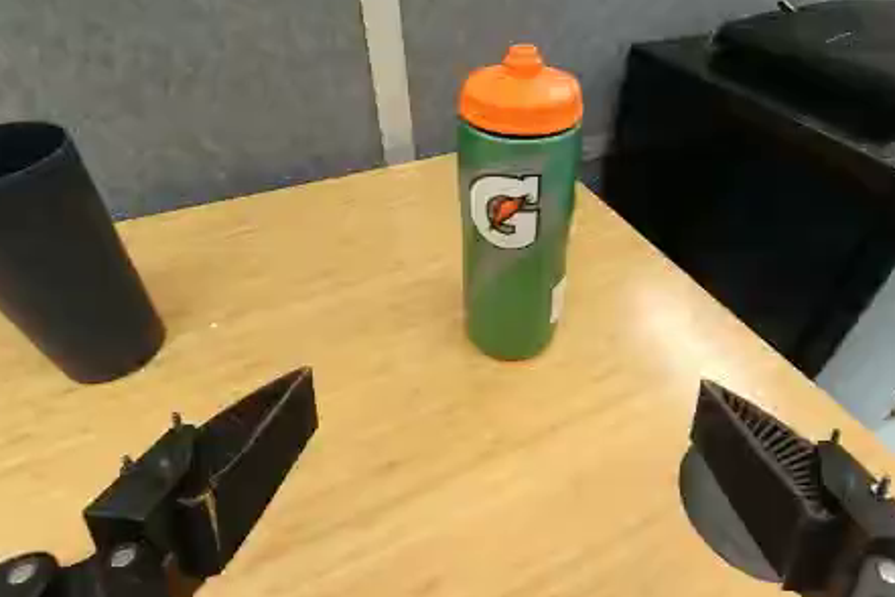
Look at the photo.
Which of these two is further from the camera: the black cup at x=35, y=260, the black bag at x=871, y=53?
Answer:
The black bag, I'd say.
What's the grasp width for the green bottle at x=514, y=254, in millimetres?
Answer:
Roughly 71 mm.
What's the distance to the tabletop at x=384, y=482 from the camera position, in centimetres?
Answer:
Its depth is about 30 cm.
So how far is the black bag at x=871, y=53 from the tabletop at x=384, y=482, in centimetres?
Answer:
About 65 cm apart.
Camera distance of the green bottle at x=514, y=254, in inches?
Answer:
Maybe 12 in.
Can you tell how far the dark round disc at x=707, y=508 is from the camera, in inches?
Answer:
Looks like 11 in.
